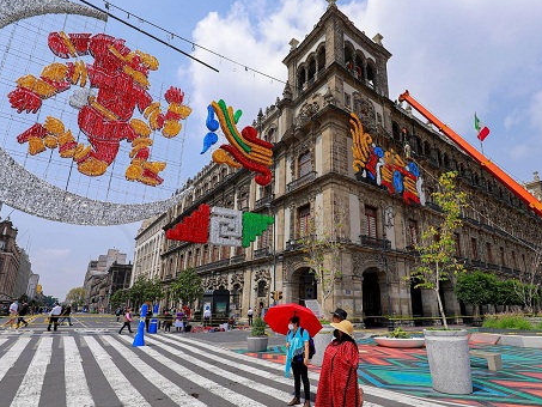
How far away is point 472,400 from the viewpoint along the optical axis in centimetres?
508

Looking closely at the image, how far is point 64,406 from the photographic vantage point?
5.40 meters

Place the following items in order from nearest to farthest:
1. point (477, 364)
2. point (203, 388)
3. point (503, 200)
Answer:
point (203, 388) → point (477, 364) → point (503, 200)

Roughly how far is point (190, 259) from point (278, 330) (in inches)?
1486

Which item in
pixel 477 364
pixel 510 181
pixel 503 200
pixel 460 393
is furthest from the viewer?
pixel 503 200

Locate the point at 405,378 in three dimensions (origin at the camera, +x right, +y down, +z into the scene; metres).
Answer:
(3.10, 4.03, 6.77)

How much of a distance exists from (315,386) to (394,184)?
21.4 m

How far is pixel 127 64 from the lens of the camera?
1138cm

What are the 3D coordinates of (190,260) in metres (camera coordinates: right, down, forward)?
(-9.86, 7.37, 41.49)

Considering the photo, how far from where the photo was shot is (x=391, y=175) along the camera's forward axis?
25.0 metres

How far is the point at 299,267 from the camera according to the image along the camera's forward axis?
2297cm

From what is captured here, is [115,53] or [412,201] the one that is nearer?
[115,53]

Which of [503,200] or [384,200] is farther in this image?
[503,200]

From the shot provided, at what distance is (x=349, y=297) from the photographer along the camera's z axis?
2006 cm

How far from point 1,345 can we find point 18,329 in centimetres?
993

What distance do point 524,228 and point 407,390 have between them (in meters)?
47.9

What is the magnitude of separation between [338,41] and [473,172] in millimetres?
23639

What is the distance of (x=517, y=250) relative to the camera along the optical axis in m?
37.0

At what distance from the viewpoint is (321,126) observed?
2501 centimetres

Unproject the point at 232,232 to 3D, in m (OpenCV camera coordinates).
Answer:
(-2.47, 2.09, 22.35)

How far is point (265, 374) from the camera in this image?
7.64 m

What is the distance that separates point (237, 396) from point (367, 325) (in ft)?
61.2
